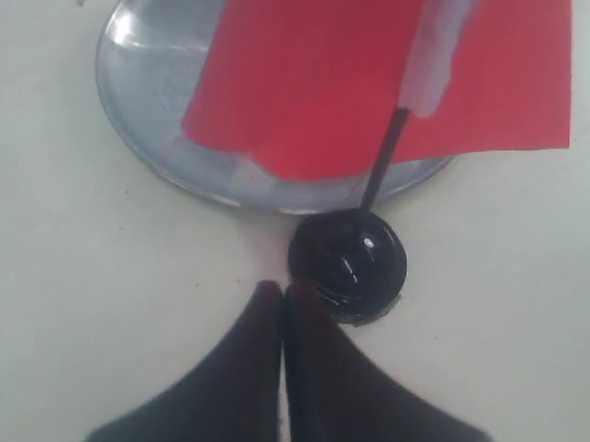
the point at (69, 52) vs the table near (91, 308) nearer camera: the table near (91, 308)
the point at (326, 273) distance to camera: 260 mm
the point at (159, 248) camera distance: 283 mm
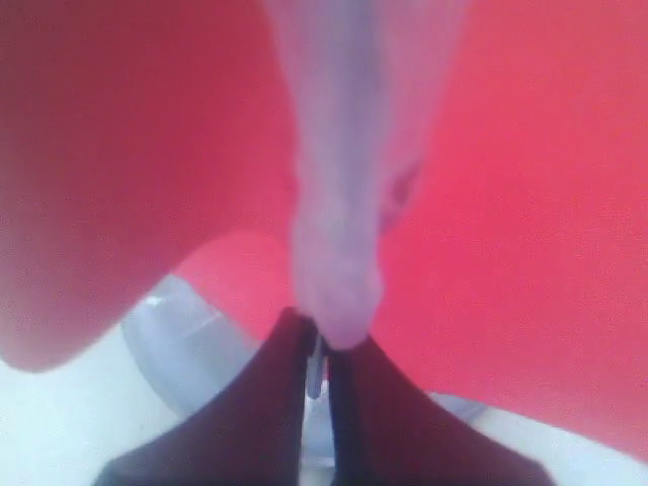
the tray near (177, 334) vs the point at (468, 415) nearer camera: the point at (468, 415)
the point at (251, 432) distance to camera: 64 mm
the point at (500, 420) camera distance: 250 mm
